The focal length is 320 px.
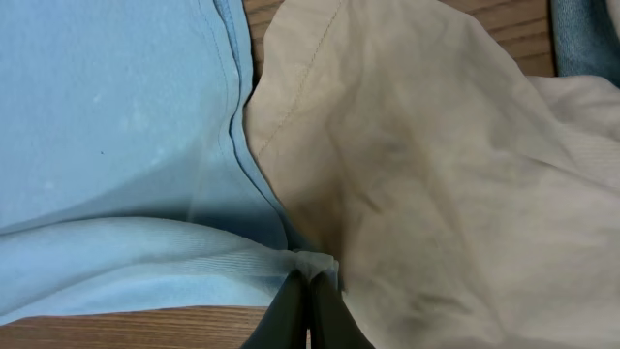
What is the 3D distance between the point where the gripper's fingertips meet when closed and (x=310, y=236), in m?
0.101

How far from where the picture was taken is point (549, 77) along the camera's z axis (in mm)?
167

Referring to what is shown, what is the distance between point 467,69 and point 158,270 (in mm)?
214

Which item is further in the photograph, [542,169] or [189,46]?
[189,46]

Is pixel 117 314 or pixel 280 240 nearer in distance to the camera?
pixel 280 240

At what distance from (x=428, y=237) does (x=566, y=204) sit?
69 mm

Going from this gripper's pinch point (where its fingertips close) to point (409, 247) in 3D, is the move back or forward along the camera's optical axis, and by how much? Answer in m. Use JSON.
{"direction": "forward", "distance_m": 0.082}

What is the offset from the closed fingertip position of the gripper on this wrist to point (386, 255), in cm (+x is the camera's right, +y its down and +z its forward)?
(4.5, 1.2, 8.5)

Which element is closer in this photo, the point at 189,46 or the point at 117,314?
the point at 189,46

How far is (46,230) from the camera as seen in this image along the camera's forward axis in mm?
229

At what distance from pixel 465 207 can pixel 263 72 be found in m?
0.137

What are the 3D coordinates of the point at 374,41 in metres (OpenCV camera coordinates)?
(0.038, -0.074, 0.176)

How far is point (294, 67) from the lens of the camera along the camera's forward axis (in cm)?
17.1

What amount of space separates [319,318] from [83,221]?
22.8cm

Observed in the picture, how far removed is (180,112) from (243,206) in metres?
0.073

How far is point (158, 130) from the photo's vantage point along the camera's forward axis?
0.207 m

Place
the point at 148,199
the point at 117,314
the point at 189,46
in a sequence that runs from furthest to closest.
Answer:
1. the point at 117,314
2. the point at 148,199
3. the point at 189,46

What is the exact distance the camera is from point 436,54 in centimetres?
16.6

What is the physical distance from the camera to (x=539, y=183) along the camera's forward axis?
16.0 cm

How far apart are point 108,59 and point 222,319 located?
19.5 cm

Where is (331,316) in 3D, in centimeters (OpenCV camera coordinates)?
(0.5, 3.0, 6.5)

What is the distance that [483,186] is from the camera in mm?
171

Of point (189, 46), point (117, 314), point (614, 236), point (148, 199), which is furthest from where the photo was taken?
point (117, 314)

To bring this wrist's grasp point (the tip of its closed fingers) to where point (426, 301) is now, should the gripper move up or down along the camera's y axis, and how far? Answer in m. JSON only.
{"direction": "down", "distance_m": 0.035}

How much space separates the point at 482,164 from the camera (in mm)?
170

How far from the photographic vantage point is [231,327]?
0.229 metres

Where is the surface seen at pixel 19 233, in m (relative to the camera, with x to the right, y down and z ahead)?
(-0.219, 0.046, 0.237)
